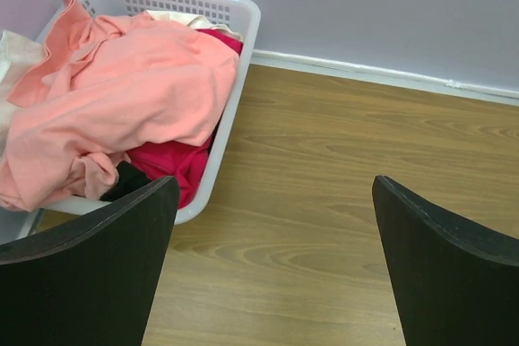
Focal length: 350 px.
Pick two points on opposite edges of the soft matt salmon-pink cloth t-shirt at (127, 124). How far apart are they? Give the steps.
Real span ≈ 22.3 cm
Edge pixels: (10, 91), (199, 145)
Apparent span = √((199 - 10)² + (145 - 91)²) = 197 px
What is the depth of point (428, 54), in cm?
58.1
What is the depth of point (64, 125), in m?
0.32
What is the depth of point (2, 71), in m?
0.38
